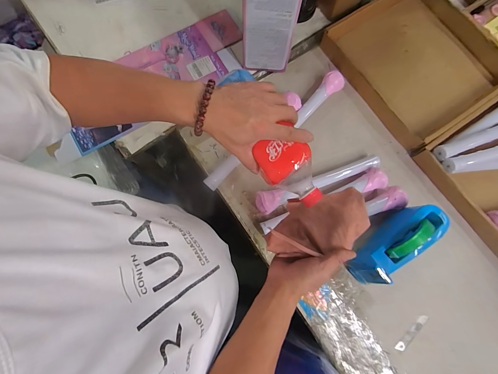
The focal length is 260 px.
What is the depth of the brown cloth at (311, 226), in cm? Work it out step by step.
Edge pixels: (266, 239), (368, 215)
Physical span ~ 16.3 cm
Span in pixels = sqrt((368 - 266)**2 + (239 - 215)**2) = 105 px
Depth = focal length * physical span / span in pixels = 260 * 16.3 / 105 = 40.4 cm
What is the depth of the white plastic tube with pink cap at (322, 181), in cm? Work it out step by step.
Edge pixels: (255, 204), (379, 164)
Physical span ~ 30.2 cm
Span in pixels = sqrt((379 - 255)**2 + (204 - 164)**2) = 130 px
Depth = focal length * physical span / span in pixels = 260 * 30.2 / 130 = 60.4 cm
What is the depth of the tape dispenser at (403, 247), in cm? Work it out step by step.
Edge pixels: (357, 280), (437, 206)
Physical span ~ 22.7 cm
Span in pixels = sqrt((437 - 357)**2 + (280 - 206)**2) = 109 px
Depth = focal length * physical span / span in pixels = 260 * 22.7 / 109 = 54.1 cm
